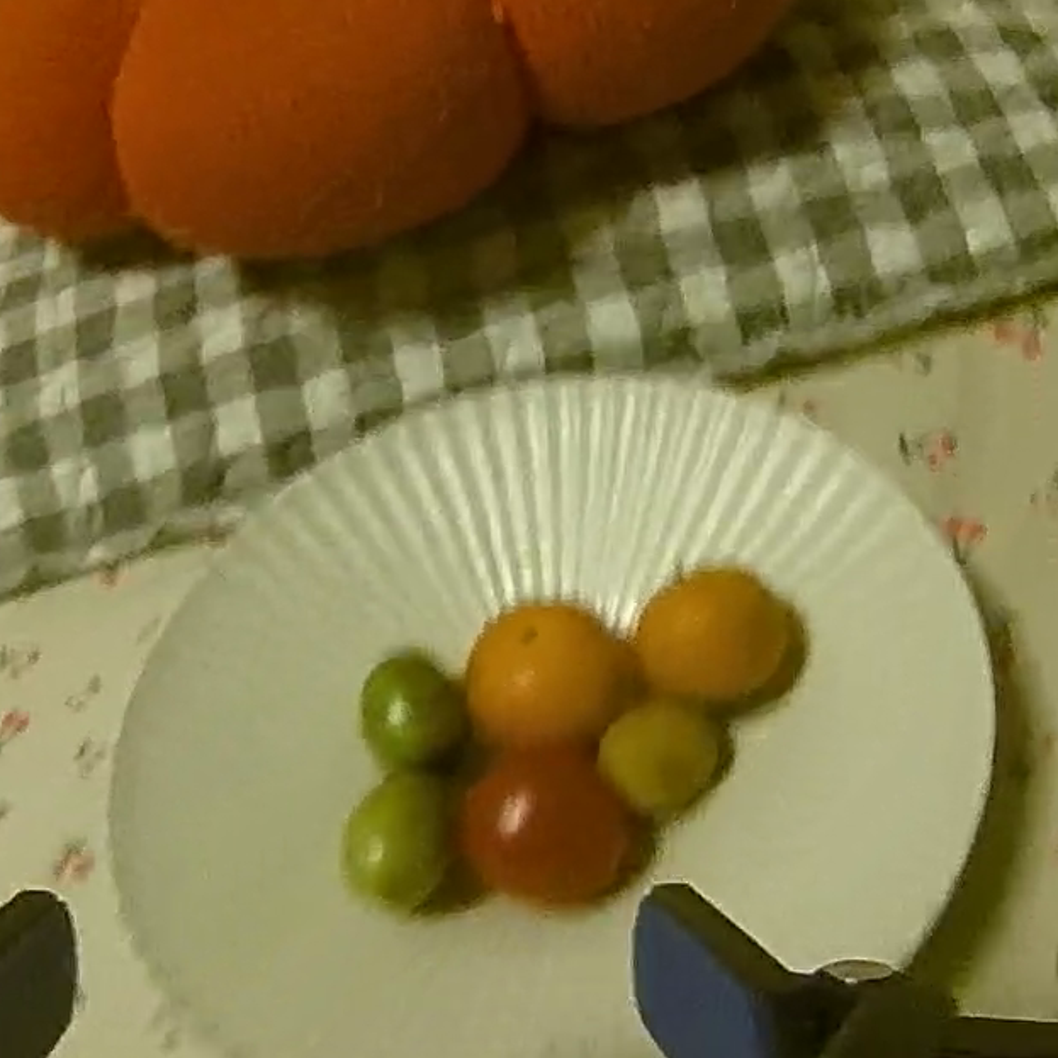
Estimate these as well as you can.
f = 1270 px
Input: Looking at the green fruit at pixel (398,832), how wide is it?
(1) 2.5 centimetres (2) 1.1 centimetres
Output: 1
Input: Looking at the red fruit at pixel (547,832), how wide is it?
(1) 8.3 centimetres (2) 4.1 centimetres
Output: 2
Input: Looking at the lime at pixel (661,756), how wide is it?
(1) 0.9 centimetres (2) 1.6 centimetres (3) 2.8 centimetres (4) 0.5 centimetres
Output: 3
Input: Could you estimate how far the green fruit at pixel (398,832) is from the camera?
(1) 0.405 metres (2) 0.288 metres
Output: 2
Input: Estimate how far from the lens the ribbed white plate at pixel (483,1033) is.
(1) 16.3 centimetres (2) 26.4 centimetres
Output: 2
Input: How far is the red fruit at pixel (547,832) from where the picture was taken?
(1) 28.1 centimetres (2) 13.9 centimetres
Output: 1
